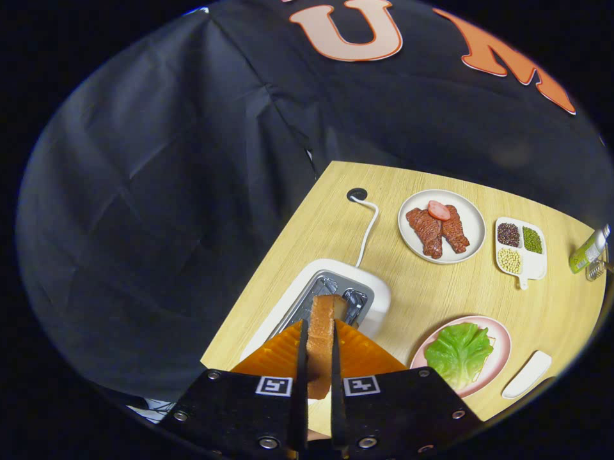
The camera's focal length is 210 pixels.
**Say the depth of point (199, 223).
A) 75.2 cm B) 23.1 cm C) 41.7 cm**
A)

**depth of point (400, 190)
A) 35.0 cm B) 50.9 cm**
B)

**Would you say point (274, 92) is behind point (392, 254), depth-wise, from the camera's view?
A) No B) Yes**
B)

